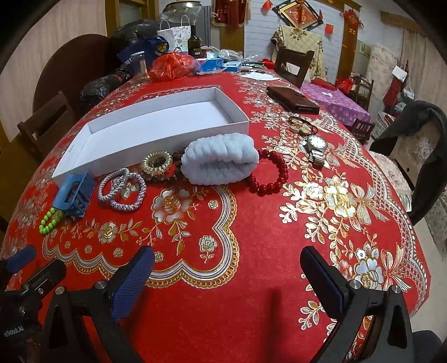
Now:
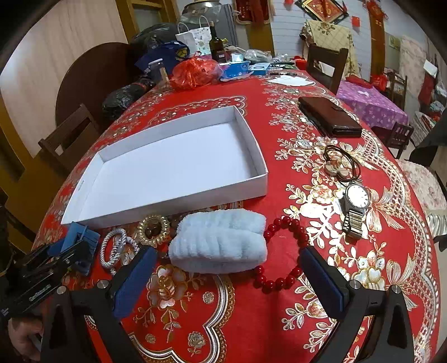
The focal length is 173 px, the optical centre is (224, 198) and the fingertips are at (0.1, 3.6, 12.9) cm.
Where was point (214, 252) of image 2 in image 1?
[223, 150]
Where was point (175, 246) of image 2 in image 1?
[189, 152]
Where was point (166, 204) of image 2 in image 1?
[170, 140]
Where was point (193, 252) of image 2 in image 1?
[207, 150]
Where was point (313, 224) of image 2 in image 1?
[285, 156]
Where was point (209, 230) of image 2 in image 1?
[217, 141]
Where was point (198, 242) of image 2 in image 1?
[210, 145]
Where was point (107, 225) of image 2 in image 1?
[104, 172]
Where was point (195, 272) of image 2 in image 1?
[200, 183]
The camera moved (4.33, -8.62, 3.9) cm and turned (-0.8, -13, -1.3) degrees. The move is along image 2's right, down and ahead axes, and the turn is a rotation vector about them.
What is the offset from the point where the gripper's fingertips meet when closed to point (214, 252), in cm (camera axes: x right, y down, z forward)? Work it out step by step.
Match in image 1: (223, 150)
Lens distortion: small
With the camera's turn undone = (223, 150) rotated by (0.8, 13, 1.3) degrees = (264, 147)
Parallax in y = 147 - 252 = -105 px
Pixels from centre = 147 - 198 = -51 px
Depth = (focal length × move down - pixels from centre × move ahead) / parallax = (173 × (-8.62) - (-51) × 3.9) / (-105) = (-1491.26 - (-198.9)) / (-105) = -1292.36 / (-105) = 12.3 cm
Right of the camera ≈ -0.8 cm
Down from the camera ≈ 4.0 cm
From the fingertips = (right, down, depth) - fingertips = (-0.8, 4.0, 12.3) - (0.1, 3.6, 12.9) = (-0.9, 0.4, -0.6) cm
If I closed now, would that point be between the fingertips? yes
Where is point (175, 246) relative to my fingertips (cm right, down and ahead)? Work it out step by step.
Match in image 1: (189, 152)
Lens distortion: small
With the camera's turn undone = (189, 152) rotated by (0.8, 13, 1.3) degrees = (230, 150)
Parallax in y = 150 - 246 = -96 px
Pixels from centre = 150 - 198 = -48 px
Depth = (focal length × move down - pixels from centre × move ahead) / parallax = (173 × (-8.62) - (-48) × 3.9) / (-96) = (-1491.26 - (-187.2)) / (-96) = -1304.06 / (-96) = 13.6 cm
Right of the camera ≈ -4.1 cm
Down from the camera ≈ 4.0 cm
From the fingertips = (right, down, depth) - fingertips = (-4.1, 4.0, 13.6) - (0.1, 3.6, 12.9) = (-4.2, 0.4, 0.7) cm
If I closed now, would that point be between the fingertips? maybe
